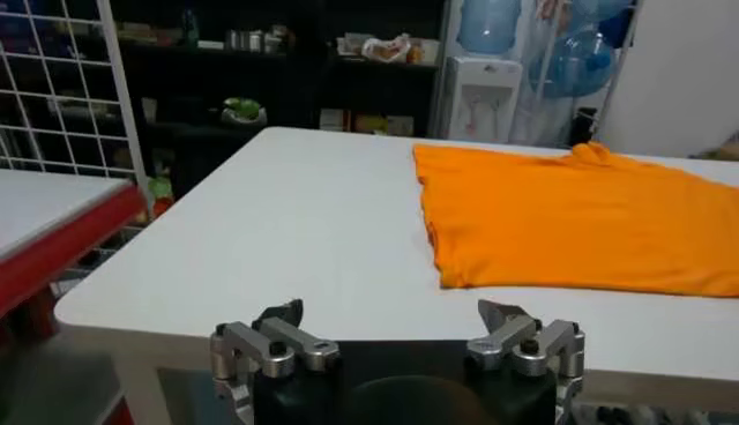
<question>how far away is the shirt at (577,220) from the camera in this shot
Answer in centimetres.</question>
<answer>49.3 centimetres</answer>
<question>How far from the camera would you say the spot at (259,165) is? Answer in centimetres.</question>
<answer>60.7 centimetres</answer>
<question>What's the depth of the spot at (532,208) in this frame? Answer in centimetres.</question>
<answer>51.6 centimetres</answer>
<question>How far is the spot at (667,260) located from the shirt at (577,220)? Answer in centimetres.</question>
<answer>10.8 centimetres</answer>
